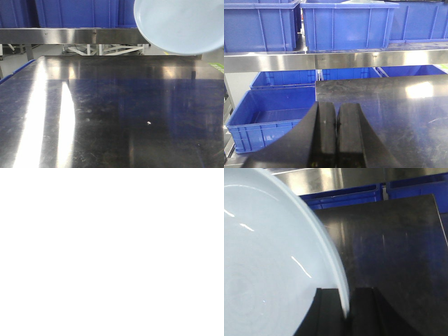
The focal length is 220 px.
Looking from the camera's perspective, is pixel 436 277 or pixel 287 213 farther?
pixel 436 277

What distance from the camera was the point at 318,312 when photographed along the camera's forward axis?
9.4 centimetres

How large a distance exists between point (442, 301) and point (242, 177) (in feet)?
0.926

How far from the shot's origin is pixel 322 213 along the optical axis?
52.3 centimetres

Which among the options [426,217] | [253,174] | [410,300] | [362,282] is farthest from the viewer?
[426,217]

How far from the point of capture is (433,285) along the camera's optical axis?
1.050 feet

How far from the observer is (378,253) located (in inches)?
15.43

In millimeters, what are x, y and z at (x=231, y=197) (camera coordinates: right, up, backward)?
(-71, 37, -156)

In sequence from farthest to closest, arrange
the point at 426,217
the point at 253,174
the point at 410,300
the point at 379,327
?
the point at 426,217, the point at 410,300, the point at 253,174, the point at 379,327

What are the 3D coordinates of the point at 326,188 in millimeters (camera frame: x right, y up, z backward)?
(-21, 139, -489)

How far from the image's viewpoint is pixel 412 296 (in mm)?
316

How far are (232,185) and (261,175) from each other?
4.4 centimetres

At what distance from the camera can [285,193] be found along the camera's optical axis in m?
0.114

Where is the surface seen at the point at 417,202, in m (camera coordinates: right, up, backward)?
(0.171, 0.105, -0.460)

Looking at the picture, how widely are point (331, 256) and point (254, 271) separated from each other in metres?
0.091

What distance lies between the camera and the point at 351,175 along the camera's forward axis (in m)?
0.456

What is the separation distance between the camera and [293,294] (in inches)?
6.30

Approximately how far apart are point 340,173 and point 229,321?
14.27 inches

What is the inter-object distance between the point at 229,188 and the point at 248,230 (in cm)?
3.1

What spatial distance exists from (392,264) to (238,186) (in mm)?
276

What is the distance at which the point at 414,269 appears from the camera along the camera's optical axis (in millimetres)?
347

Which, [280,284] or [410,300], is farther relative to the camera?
[410,300]

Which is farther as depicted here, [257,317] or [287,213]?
[257,317]
